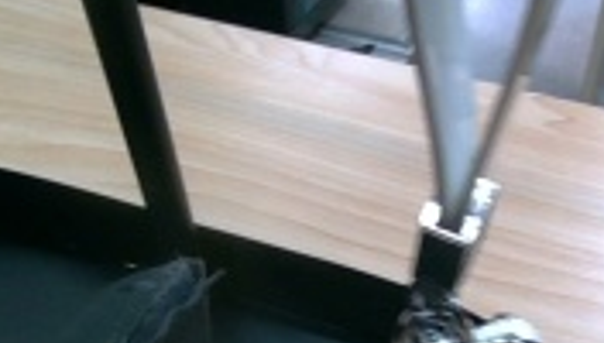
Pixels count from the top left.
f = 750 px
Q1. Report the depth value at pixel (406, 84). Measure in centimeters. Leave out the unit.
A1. 37.5

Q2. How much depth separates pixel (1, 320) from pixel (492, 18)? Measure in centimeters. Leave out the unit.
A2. 165.1

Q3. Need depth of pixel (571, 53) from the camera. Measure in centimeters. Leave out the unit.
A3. 172.7

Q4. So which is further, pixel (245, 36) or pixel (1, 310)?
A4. pixel (245, 36)

